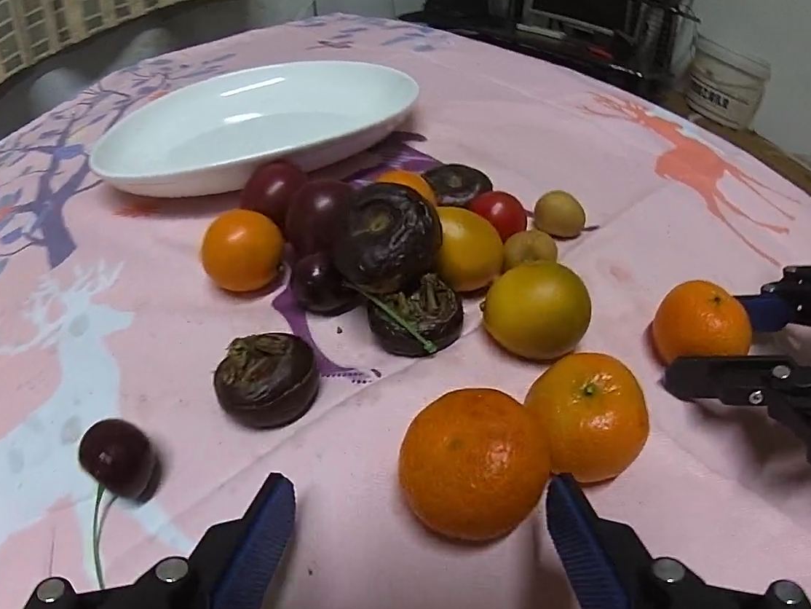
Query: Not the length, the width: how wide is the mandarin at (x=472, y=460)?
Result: 4.2 centimetres
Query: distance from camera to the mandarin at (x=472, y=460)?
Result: 11.3 centimetres
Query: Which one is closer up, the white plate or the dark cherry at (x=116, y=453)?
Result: the dark cherry
